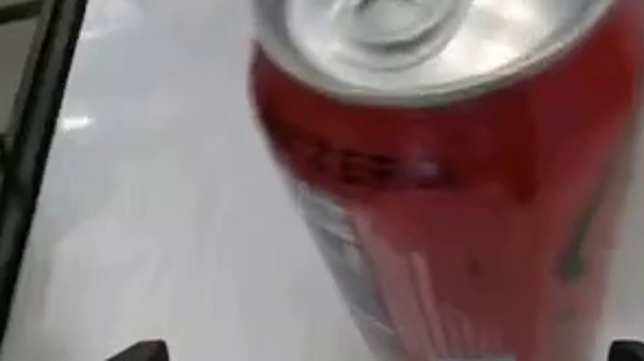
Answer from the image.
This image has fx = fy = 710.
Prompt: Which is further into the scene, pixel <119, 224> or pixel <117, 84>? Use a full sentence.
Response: Of the pair pixel <119, 224> and pixel <117, 84>, the one farther out is pixel <117, 84>.

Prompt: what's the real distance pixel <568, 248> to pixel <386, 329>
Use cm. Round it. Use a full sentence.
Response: A string stretched from pixel <568, 248> to pixel <386, 329> would measure 4 cm.

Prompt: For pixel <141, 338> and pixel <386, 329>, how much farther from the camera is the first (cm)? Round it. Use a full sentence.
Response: Relative to pixel <386, 329>, pixel <141, 338> is further back by 8 cm.

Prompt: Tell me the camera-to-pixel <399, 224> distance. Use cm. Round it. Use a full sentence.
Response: The range from the camera to pixel <399, 224> is 11 cm.

